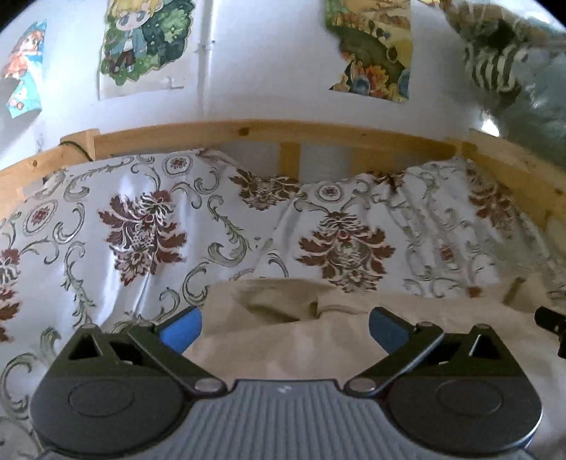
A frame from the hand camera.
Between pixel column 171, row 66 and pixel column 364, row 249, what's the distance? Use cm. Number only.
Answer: 61.1
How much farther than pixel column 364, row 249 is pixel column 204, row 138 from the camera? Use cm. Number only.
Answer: 12.6
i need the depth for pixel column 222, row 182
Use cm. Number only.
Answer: 52.5
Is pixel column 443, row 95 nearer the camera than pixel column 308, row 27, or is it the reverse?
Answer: pixel column 308, row 27
